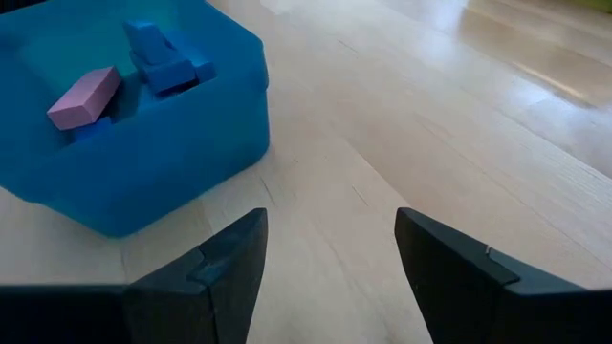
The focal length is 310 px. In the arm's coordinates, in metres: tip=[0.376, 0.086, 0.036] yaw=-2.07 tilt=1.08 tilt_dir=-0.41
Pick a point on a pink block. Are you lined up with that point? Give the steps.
Pink block: at (84, 96)
Spot straight below the gripper: (345, 274)
Offset right in the image: about -0.160 m
Offset up in the image: about 0.112 m
Image right, in the arm's axes = (cos(yaw), sin(yaw)) = (cos(-2.07), sin(-2.07)) = (-0.479, -0.878)
Image up, in the arm's axes = (-sin(yaw), cos(yaw)) = (0.878, -0.479)
Move = offset right * image right + offset up * image up = -0.160 * (-0.479, -0.878) + 0.112 * (0.878, -0.479) = (0.175, 0.087) m
Target = tip + move = (0.376, 0.086) + (0.175, 0.087) = (0.551, 0.173) m
Distance to move = sqrt(0.175^2 + 0.087^2) = 0.195 m
Lined up (within 0.02 m)? 0.195 >= 0.02, so no
